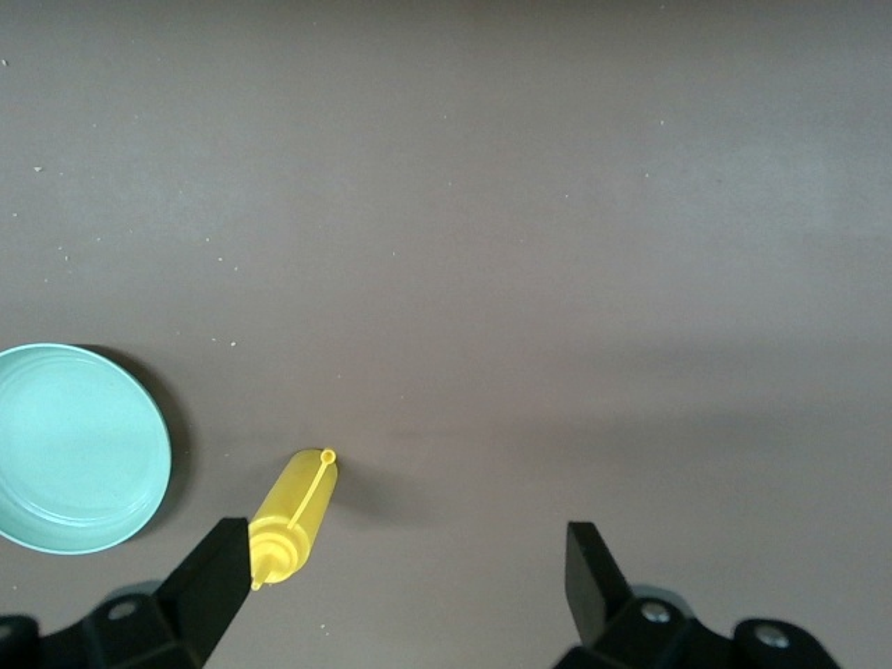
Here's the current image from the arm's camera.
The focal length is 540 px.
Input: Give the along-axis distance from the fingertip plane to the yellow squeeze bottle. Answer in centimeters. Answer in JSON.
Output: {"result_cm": 19.3}
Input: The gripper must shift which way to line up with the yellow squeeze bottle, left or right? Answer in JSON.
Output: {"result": "left"}
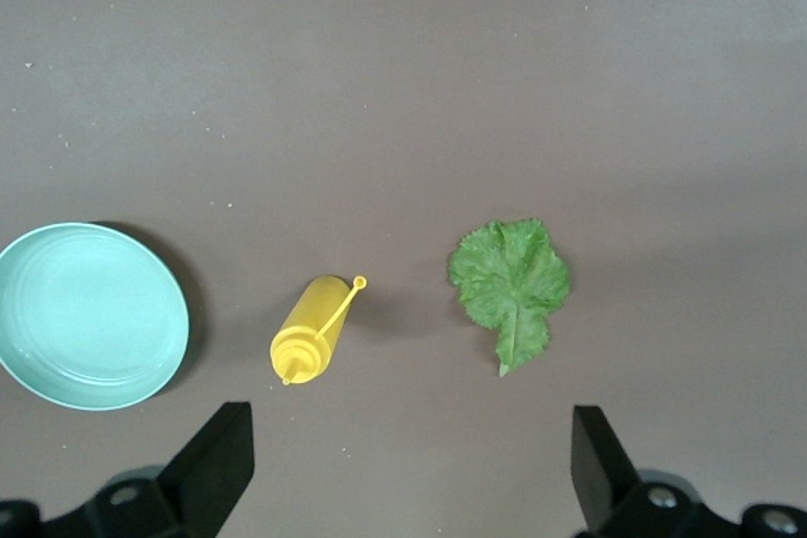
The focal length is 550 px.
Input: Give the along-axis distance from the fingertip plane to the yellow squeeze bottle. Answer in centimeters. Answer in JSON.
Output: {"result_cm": 25.2}
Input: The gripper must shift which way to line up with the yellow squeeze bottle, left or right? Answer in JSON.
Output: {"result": "left"}
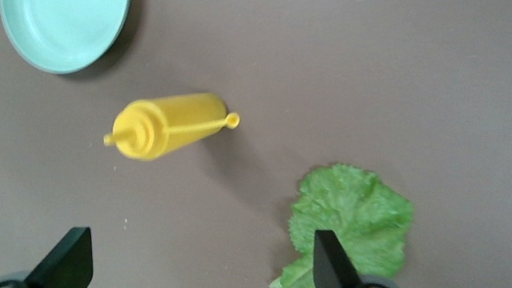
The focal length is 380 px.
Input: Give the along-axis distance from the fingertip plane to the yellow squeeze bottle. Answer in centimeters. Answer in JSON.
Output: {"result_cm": 12.7}
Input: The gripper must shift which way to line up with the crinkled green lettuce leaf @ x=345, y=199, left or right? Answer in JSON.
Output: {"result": "right"}
